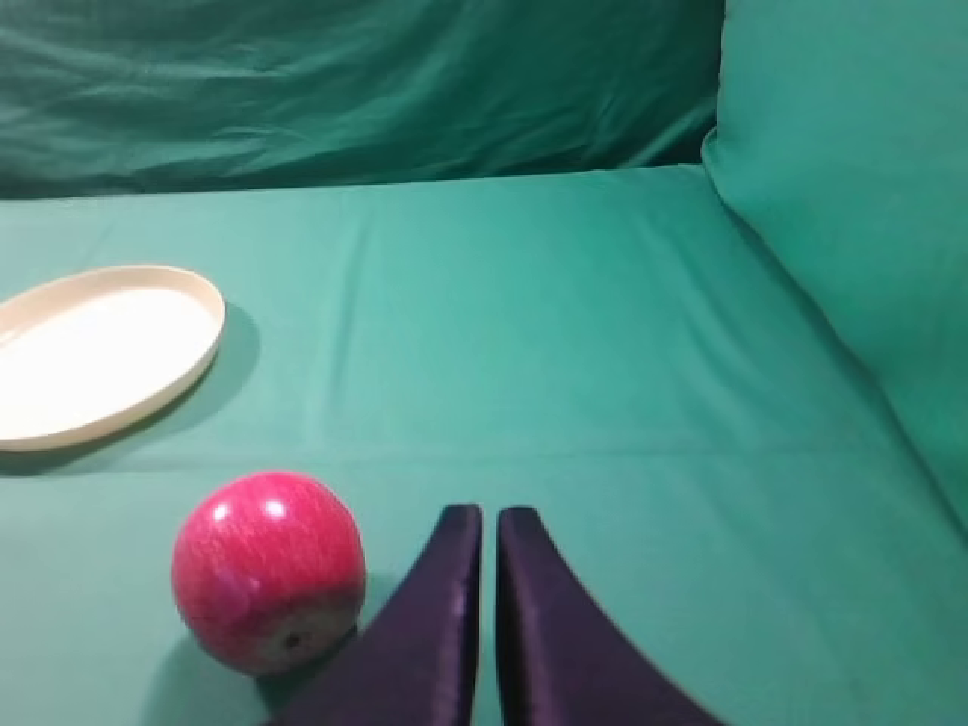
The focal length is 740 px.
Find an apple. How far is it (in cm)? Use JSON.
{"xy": [266, 566], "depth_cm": 28.9}
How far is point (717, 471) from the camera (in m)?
0.406
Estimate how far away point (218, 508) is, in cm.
30.4
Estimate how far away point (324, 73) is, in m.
0.687
